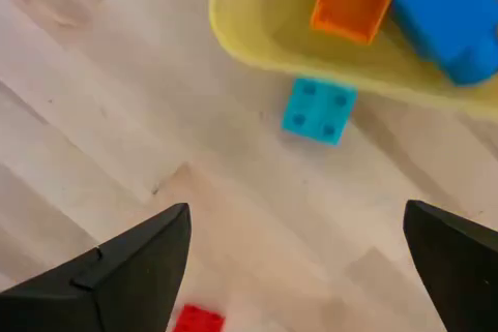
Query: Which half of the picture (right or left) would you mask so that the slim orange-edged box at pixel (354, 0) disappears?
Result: Right
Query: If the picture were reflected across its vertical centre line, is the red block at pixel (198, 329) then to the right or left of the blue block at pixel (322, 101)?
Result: Right
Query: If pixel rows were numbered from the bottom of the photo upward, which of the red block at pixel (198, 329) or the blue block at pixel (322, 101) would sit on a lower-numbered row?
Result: The red block
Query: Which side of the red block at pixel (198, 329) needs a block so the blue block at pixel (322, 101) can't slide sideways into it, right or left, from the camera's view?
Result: Right
